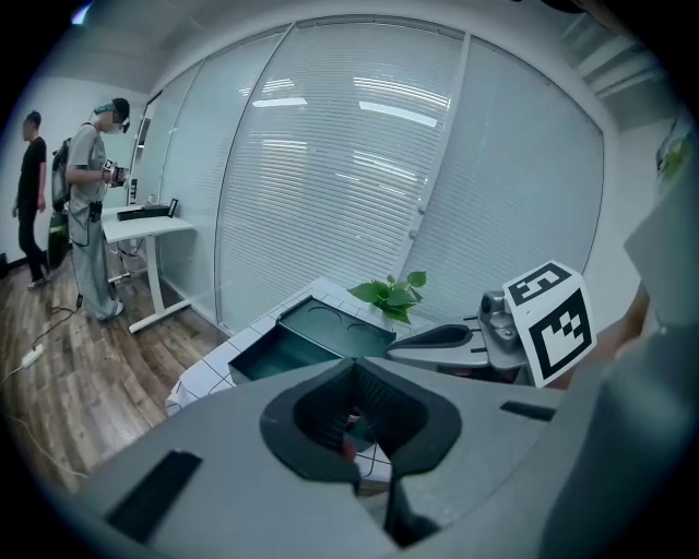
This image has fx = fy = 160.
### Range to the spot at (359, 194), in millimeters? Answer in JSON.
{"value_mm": 658}

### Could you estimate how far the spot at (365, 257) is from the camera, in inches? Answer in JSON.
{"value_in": 28.8}

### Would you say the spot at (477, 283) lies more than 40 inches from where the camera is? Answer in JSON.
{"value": false}

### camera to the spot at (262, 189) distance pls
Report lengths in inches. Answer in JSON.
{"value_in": 29.3}

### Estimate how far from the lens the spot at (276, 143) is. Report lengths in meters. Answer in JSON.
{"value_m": 0.655}

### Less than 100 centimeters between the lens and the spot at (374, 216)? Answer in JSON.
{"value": true}

